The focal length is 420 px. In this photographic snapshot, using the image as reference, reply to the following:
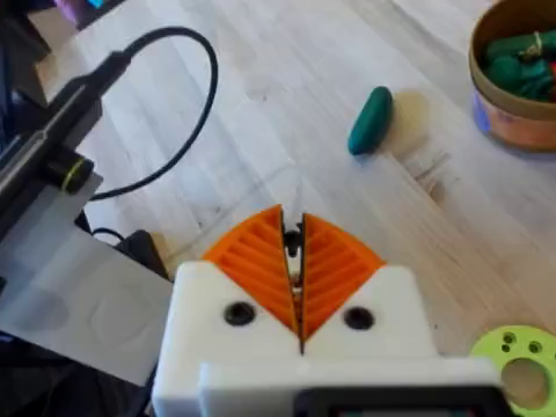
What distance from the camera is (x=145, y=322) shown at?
23.7cm

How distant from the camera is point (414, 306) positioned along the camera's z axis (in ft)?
0.478

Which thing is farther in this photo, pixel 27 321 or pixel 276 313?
pixel 27 321

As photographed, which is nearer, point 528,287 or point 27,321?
point 27,321

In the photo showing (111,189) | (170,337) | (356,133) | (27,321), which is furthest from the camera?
(111,189)

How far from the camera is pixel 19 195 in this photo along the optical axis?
0.651 ft

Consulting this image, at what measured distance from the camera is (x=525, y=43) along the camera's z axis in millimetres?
383

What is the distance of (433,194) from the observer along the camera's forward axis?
43.0cm

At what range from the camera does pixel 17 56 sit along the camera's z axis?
2.382ft

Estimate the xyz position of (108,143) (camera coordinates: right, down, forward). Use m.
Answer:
(-0.241, -0.094, 0.612)

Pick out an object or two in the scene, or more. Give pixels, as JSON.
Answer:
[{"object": "small dark screw", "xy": [293, 242]}]

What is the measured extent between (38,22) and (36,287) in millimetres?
994

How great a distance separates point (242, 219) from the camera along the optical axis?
49.1 cm

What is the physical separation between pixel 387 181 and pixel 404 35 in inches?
8.05

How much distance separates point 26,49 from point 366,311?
0.835 meters

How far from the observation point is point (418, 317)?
0.460 ft

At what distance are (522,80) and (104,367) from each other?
39.4 centimetres

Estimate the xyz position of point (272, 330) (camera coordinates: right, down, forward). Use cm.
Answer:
(-0.2, 3.8, 13.3)
